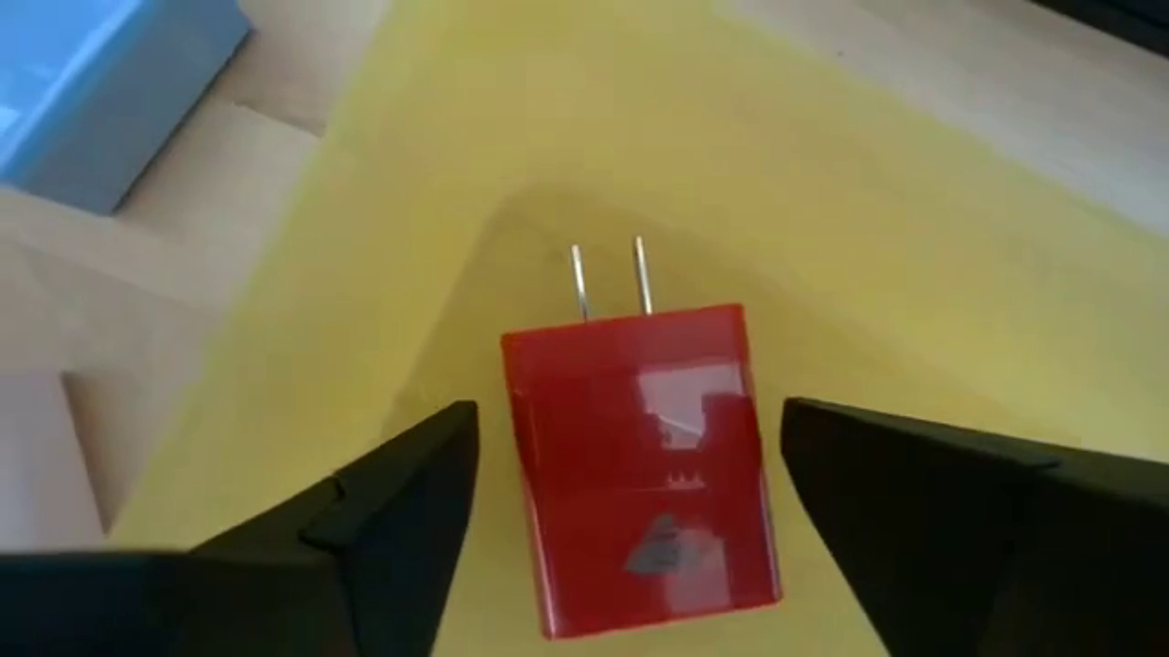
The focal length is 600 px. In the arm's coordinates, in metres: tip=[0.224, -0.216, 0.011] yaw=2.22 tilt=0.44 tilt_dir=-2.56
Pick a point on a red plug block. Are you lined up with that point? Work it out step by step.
Red plug block: pixel (631, 384)
Spot straight below the gripper: (641, 426)
Gap right in the image ≈ -0.003 m
Gap up in the image ≈ 0.008 m
Image right, in the arm's axes = (cos(yaw), sin(yaw)) = (cos(2.22), sin(2.22)) = (-0.605, 0.797)
Image up, in the arm's axes = (-sin(yaw), cos(yaw)) = (-0.797, -0.605)
Move = gap right · image right + gap up · image up = -0.003 · (-0.605, 0.797) + 0.008 · (-0.797, -0.605) = (-0.005, -0.007) m
Target = tip + move = (0.224, -0.216) + (-0.005, -0.007) = (0.219, -0.223) m
Length of the move = √((-0.005)² + (-0.007)²) = 0.009 m
Lined up (within 0.02 m)? 0.009 < 0.02, so yes
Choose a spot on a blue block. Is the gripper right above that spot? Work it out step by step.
Blue block: pixel (112, 62)
Spot straight below the gripper: (641, 426)
Gap right in the image ≈ -0.098 m
Gap up in the image ≈ 0.067 m
Image right, in the arm's axes = (cos(yaw), sin(yaw)) = (cos(2.22), sin(2.22)) = (-0.605, 0.797)
Image up, in the arm's axes = (-sin(yaw), cos(yaw)) = (-0.797, -0.605)
Move = gap right · image right + gap up · image up = -0.098 · (-0.605, 0.797) + 0.067 · (-0.797, -0.605) = (0.006, -0.119) m
Target = tip + move = (0.224, -0.216) + (0.006, -0.119) = (0.230, -0.335) m
Length of the move = √(0.006² + (-0.119)²) = 0.119 m
Lined up (within 0.02 m)? 0.119 ≥ 0.02, so no
